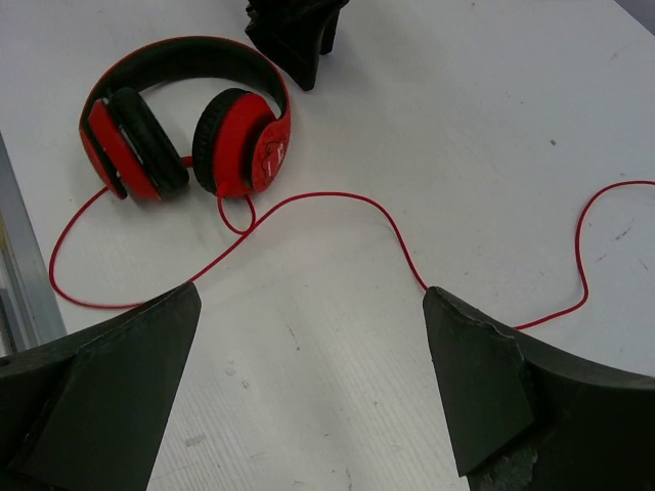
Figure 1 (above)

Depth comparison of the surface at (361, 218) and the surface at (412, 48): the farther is the surface at (412, 48).
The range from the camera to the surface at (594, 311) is 33.9 centimeters.
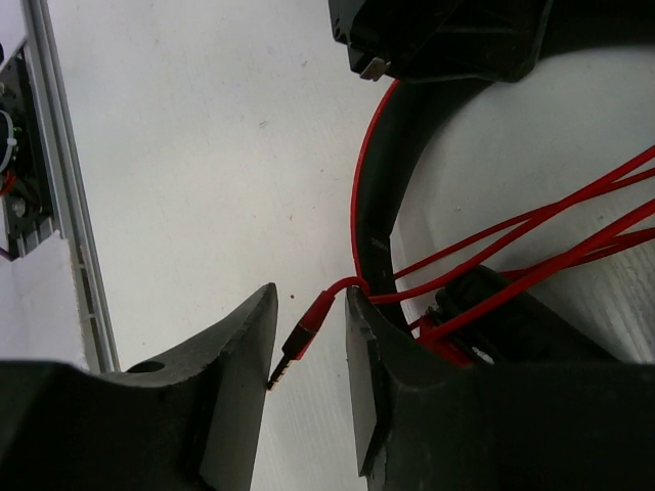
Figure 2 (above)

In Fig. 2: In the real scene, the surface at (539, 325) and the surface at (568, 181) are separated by 6.6 centimeters, point to point.
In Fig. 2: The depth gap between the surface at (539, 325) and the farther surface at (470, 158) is 4.4 centimeters.
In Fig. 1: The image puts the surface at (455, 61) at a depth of 44.0 centimeters.
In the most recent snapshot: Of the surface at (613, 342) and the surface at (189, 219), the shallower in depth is the surface at (613, 342).
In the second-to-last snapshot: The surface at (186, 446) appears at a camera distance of 28.6 centimeters.
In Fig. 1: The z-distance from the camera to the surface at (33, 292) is 32.4 centimeters.
